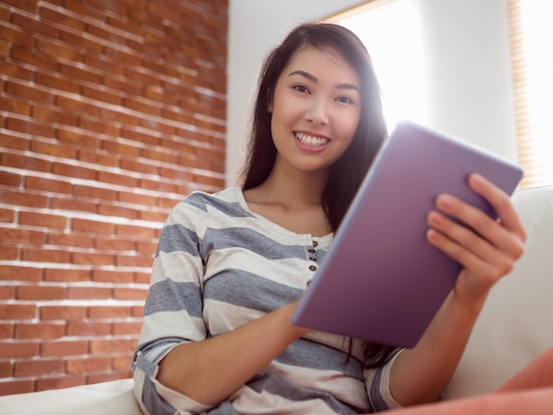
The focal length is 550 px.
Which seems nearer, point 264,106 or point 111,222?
point 264,106

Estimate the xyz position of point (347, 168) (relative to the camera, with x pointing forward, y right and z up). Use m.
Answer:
(1.12, 0.14, 0.08)

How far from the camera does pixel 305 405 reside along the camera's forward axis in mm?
784

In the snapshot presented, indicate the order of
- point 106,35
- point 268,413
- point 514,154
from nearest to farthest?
1. point 268,413
2. point 514,154
3. point 106,35

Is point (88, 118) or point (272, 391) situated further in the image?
point (88, 118)

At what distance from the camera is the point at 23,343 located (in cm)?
231

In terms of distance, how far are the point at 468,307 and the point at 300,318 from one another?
22 cm

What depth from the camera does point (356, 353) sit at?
906 mm

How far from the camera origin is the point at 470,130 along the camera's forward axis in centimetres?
245

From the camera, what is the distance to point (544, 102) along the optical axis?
2317 millimetres

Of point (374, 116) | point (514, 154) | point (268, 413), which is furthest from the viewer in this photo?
point (514, 154)

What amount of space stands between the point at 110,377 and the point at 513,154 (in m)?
2.07

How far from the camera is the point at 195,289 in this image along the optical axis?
0.88 meters

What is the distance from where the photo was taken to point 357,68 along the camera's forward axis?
102cm

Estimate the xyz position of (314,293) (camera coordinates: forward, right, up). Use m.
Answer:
(0.58, 0.04, -0.09)

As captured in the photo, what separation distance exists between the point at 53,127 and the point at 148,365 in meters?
1.99

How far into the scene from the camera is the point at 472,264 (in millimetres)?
605

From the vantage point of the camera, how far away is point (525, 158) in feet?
7.66

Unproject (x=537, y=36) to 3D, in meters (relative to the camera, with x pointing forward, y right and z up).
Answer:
(2.37, 1.12, 0.73)

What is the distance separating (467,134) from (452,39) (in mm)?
470

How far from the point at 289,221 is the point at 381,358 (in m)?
0.29

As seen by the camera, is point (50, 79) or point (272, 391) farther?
point (50, 79)

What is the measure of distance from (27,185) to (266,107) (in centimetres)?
160
